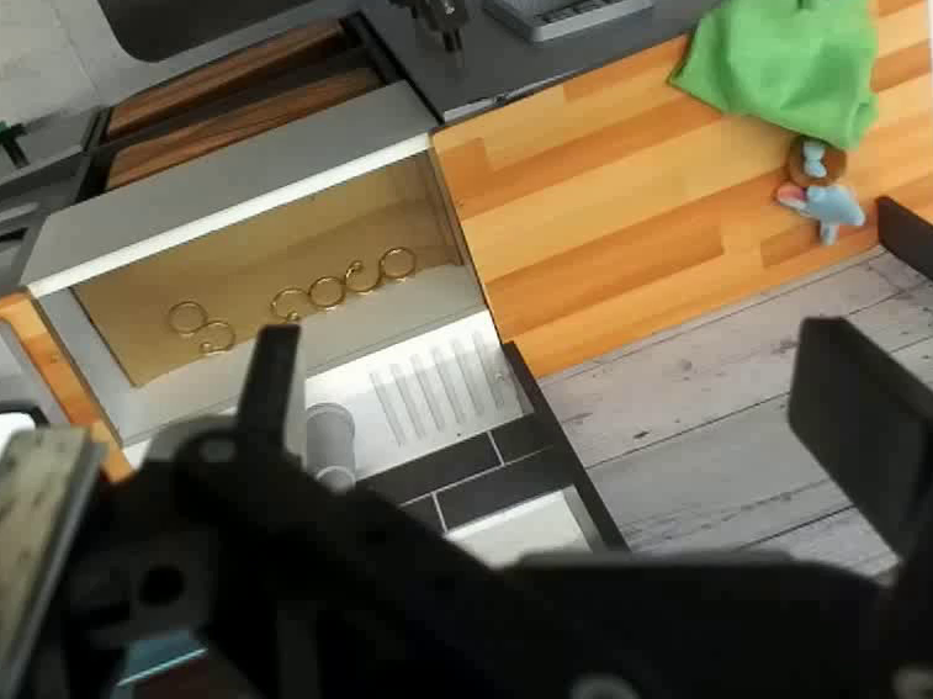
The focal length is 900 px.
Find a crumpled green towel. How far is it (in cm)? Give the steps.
Location: (780, 53)
Edge pixels: (717, 6), (872, 81)
Span in pixels = sqrt((872 - 717)**2 + (81 - 6)**2) = 172 px
Actual span ~ 14.3 cm
Distance from the camera = focal length * actual span / span in pixels = 900 * 14.3 / 172 = 74.8 cm
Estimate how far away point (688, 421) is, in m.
0.762
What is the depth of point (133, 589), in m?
0.110
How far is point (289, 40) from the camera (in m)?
1.203
